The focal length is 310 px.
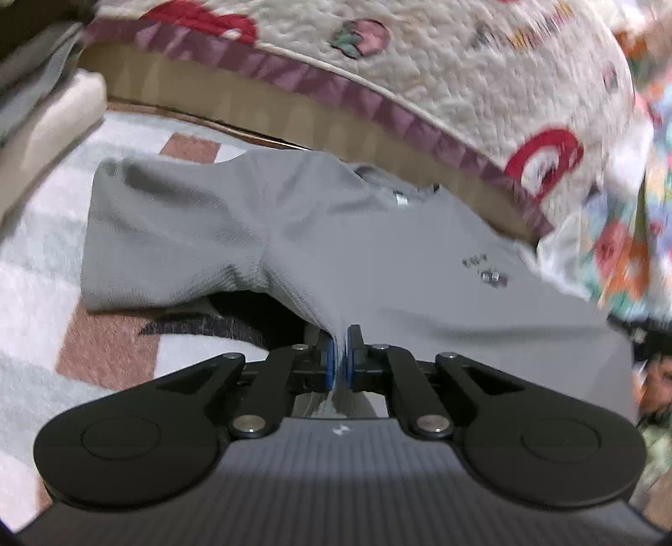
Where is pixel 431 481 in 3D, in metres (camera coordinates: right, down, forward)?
(0.016, 0.038, 0.044)

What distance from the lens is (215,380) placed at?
0.078m

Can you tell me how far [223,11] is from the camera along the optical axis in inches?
11.38

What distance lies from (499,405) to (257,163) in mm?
335

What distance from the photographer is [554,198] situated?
587 mm

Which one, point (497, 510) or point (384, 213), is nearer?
point (497, 510)

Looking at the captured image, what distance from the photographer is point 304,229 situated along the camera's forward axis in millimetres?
295

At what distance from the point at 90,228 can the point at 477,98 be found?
0.529 m

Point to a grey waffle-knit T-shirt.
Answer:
[377,252]

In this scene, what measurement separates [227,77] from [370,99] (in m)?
0.208

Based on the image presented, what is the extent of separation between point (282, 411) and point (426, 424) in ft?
0.107

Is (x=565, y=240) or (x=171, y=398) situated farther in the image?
(x=565, y=240)

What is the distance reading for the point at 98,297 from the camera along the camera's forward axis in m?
0.160

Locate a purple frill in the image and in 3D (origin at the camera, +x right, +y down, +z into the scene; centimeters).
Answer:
(377, 105), at (5.6, -23.3, 42.1)

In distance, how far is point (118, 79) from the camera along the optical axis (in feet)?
1.051

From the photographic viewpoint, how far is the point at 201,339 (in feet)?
0.644

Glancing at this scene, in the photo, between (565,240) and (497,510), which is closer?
(497,510)

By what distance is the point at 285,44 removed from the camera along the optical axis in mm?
343

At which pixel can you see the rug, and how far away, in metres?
(84, 336), 0.151 metres

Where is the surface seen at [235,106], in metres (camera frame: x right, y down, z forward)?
(-0.151, -0.228, 0.401)
